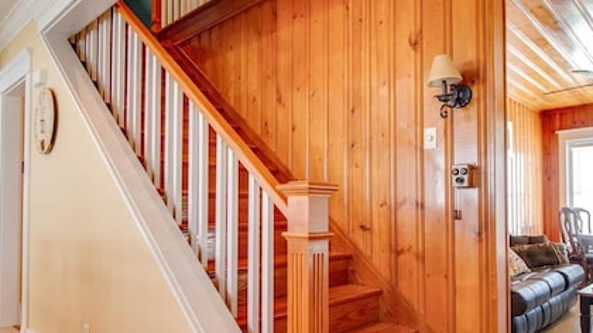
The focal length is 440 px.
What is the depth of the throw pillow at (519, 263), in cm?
419.5
